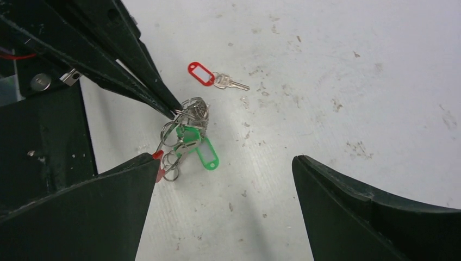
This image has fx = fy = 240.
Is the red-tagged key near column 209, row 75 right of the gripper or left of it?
Looks like left.

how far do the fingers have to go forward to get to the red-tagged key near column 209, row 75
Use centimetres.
21.1 centimetres in the pointing direction.

